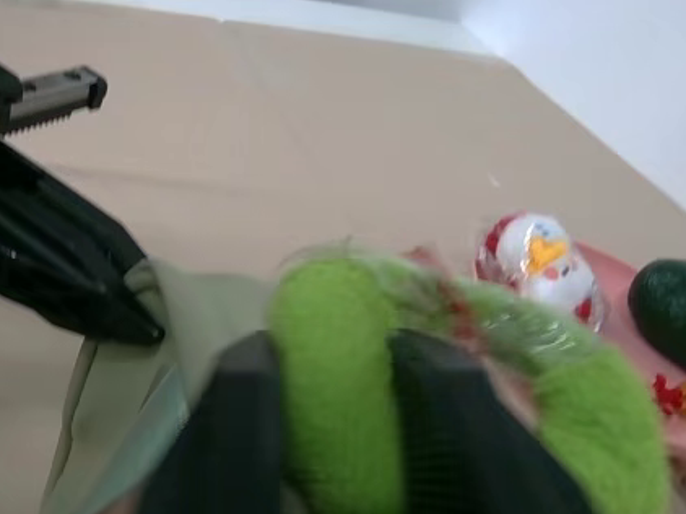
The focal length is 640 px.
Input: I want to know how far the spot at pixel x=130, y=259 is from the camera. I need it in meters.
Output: 0.159
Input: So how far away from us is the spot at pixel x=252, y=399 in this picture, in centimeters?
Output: 7.3
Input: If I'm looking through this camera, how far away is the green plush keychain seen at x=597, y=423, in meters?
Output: 0.106
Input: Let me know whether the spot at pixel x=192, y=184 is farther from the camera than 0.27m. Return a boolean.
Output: true
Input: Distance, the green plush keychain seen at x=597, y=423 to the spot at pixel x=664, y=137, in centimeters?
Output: 64.2
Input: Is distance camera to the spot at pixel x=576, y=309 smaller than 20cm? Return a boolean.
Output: false
